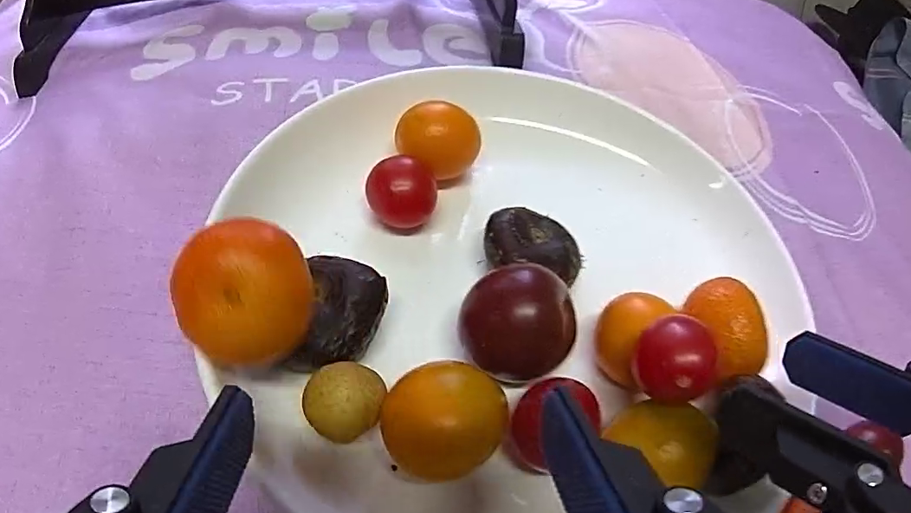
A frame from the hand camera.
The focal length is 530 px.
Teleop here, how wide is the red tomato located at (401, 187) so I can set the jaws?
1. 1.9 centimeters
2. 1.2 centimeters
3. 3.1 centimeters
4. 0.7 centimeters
3
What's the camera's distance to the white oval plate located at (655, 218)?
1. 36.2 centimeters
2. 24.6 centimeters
2
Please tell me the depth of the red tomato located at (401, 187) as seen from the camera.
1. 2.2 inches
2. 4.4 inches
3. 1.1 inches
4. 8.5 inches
4
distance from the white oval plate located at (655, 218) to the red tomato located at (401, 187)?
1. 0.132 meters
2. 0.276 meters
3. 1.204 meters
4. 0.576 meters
1
